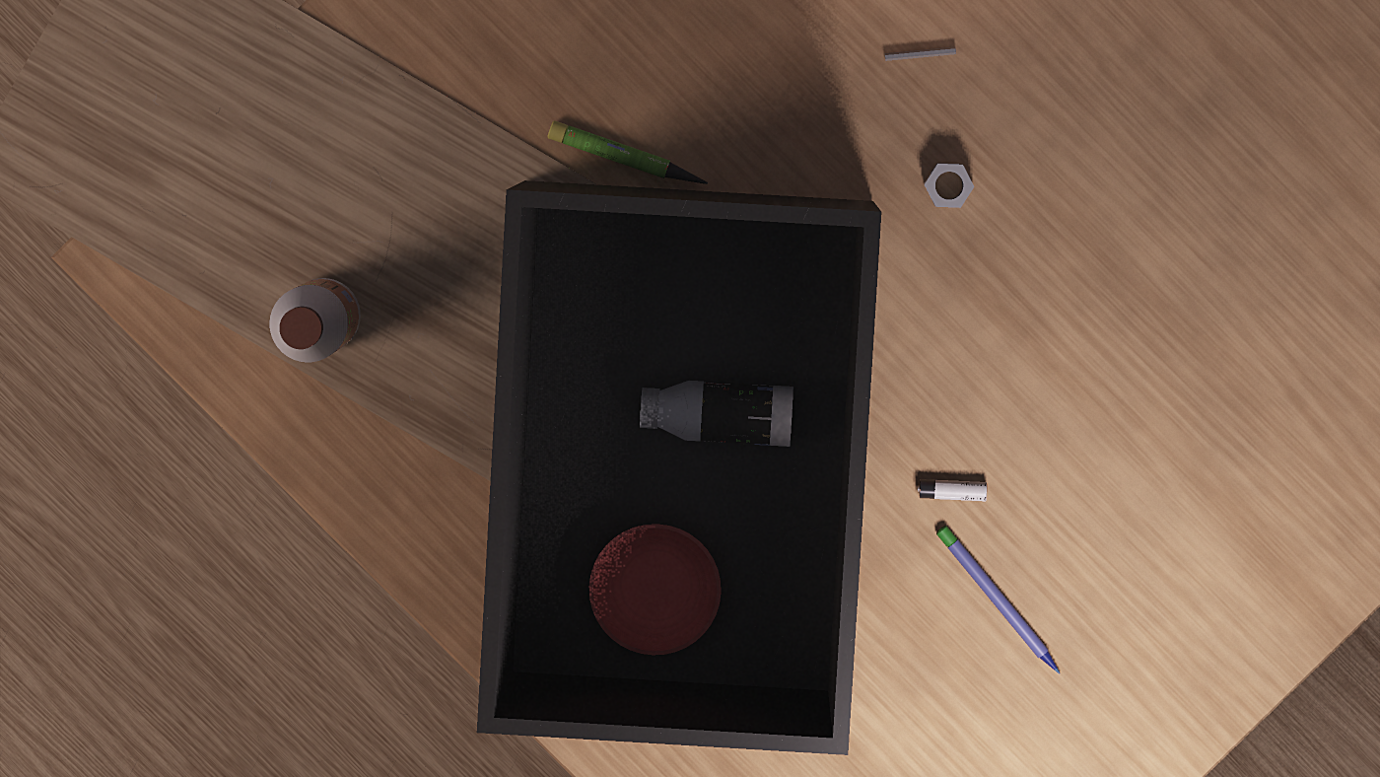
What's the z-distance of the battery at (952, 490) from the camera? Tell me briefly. 3.05 m.
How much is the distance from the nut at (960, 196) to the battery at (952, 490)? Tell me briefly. Around 0.22 m, point to point.
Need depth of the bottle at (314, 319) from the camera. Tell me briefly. Close to 2.90 m.
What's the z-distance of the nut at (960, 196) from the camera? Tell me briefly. The depth is 3.03 m.
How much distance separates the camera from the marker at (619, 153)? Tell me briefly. Its depth is about 3.03 m.
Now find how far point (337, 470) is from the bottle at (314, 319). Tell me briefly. Roughly 0.20 m in a straight line.
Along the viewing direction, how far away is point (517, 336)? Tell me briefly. The camera is 2.86 m from point (517, 336).
